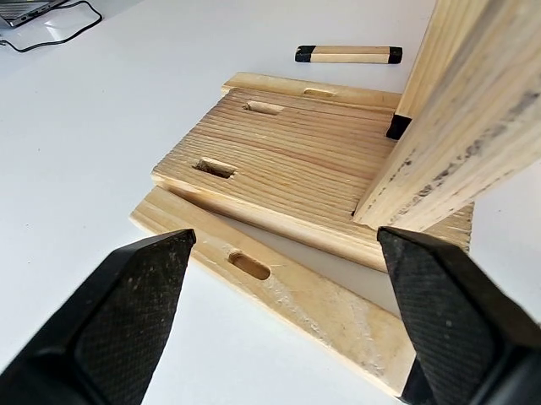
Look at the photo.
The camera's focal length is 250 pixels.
> What depth would a depth sensor at the camera report for the short black-tipped bar at (348, 54)? In cm, please. Return JSON.
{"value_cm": 29.8}
> Is the spot at pixel (419, 348) further away from the camera than the spot at pixel (190, 226)? Return JSON.
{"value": false}
> Find the distance between the spot at pixel (237, 175) and the camera. In cm, please. Return JSON.
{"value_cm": 19.4}
> Give the range difference of the spot at pixel (267, 201) relative to the spot at pixel (301, 378). In cm, please. Return JSON.
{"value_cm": 3.3}
> Which one is more in the foreground, the spot at pixel (292, 51) or the spot at pixel (270, 168)? Return JSON.
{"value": "spot at pixel (270, 168)"}
> dist the spot at pixel (270, 168) to the short black-tipped bar at (348, 54)? In cm, please. Return JSON.
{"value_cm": 20.4}
